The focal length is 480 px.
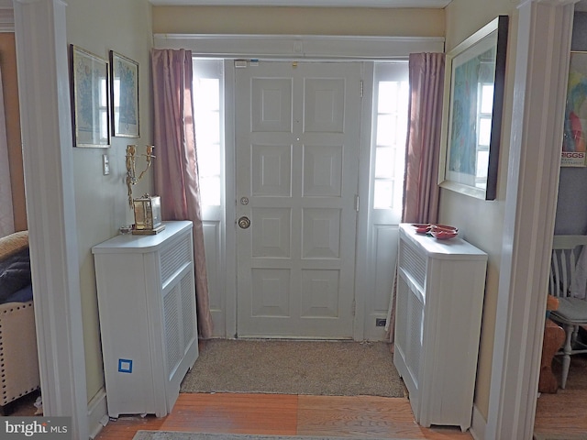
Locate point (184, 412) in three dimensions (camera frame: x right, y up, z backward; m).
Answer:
(-0.59, -1.05, -2.63)

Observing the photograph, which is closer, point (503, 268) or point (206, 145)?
point (503, 268)

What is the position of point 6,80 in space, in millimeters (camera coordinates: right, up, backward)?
(-1942, 948, -3270)

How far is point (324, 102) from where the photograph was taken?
332 cm

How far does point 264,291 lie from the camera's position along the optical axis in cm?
356

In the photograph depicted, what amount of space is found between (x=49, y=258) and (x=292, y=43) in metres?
2.03

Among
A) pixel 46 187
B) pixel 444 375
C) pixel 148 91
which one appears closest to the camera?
pixel 46 187

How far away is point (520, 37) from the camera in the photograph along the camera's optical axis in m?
2.04

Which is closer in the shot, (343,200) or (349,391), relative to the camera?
(349,391)

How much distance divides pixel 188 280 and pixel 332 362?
1.10 metres

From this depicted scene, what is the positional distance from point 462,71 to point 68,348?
253cm

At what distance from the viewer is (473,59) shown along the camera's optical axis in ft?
8.46

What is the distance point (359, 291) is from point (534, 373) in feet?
4.83

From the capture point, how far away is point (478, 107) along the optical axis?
8.19 ft

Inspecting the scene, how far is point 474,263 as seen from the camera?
7.75 ft

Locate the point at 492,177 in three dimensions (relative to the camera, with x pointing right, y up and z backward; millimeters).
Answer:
(950, 203, -2299)

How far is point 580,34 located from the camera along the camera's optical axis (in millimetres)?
2988

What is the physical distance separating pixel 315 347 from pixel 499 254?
1622mm

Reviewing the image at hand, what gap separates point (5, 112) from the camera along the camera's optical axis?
329 cm

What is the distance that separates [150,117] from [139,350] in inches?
61.0

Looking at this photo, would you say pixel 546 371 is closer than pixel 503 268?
No

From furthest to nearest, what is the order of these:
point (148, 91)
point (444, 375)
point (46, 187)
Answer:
point (148, 91) > point (444, 375) > point (46, 187)

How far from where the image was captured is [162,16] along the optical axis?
321cm
